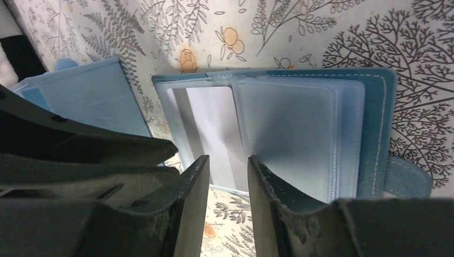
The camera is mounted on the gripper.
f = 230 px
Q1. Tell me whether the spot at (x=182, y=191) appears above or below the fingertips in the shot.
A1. below

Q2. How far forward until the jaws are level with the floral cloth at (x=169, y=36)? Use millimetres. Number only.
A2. 75

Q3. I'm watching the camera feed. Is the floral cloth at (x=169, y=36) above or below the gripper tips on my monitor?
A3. above

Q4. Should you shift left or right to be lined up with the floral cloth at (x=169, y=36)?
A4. left

